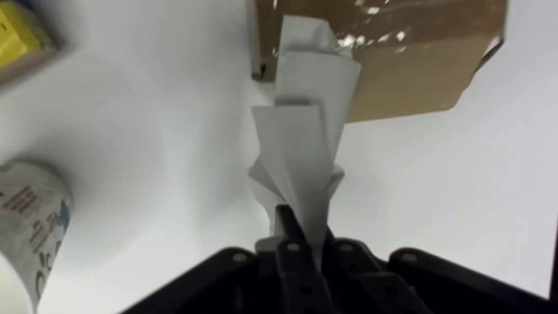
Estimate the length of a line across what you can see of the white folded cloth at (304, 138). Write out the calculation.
Actual size ≈ 3.5 cm
Edges: (256, 131), (338, 144)
Apparent size = √((338 − 256)² + (144 − 131)²) = 83 px
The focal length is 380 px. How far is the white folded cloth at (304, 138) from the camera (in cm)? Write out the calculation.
Depth = focal length × actual size ÷ apparent size = 380 × 3.5 ÷ 83 = 16.0 cm
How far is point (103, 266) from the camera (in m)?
0.283
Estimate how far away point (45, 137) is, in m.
0.250
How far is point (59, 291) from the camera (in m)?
0.287
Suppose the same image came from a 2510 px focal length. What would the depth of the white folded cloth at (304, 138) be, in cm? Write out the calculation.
Depth = focal length × actual size ÷ apparent size = 2510 × 3.5 ÷ 83 = 105.8 cm
